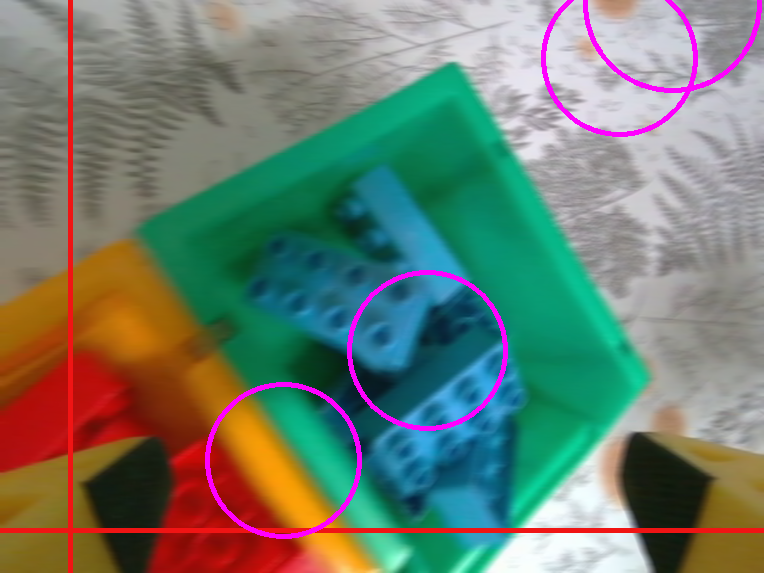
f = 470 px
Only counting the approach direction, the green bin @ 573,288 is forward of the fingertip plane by 84 mm.
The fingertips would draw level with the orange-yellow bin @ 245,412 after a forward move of 29 mm.
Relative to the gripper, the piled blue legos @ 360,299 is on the left.
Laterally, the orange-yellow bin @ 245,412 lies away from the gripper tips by 40 mm left.
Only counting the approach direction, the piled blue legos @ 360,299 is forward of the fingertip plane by 83 mm.
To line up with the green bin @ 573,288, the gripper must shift right.
